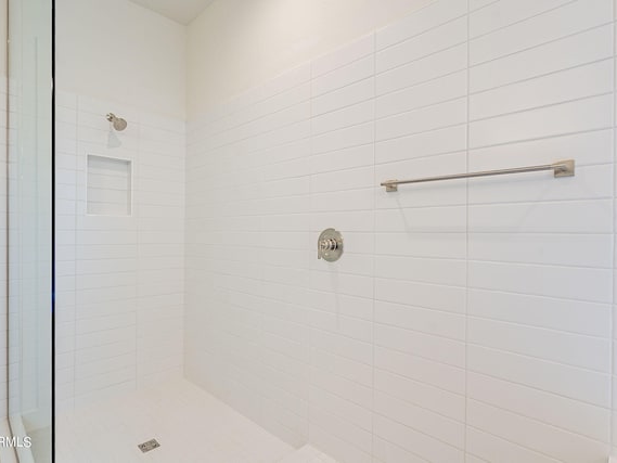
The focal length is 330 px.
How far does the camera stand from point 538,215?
996mm

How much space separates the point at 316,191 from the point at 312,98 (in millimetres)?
467

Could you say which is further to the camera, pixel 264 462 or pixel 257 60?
pixel 257 60

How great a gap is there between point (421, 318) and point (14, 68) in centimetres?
255

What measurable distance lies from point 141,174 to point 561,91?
2394mm

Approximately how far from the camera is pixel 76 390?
2055mm

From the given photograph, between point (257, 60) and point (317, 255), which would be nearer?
point (317, 255)

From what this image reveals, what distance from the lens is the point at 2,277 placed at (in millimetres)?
1908

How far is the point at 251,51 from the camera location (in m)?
2.01

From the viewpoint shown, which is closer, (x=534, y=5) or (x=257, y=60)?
(x=534, y=5)

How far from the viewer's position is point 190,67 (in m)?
2.56

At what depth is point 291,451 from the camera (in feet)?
5.55

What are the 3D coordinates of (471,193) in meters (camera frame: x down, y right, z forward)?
(-0.13, 0.55, 1.13)

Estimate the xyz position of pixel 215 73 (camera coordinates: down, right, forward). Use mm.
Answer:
(-1125, -665, 2302)

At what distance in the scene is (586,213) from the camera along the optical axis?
919mm

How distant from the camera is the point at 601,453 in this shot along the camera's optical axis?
90 cm

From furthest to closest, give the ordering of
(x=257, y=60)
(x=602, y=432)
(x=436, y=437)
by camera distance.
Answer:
1. (x=257, y=60)
2. (x=436, y=437)
3. (x=602, y=432)

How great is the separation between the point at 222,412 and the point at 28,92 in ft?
6.97

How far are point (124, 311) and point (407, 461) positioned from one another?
1.98 meters

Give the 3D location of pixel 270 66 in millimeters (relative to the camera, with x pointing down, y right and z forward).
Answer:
(-953, -222, 1883)

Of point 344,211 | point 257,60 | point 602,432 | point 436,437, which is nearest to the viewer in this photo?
point 602,432

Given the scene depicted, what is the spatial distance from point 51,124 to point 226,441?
1749mm

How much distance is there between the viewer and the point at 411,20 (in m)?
1.26
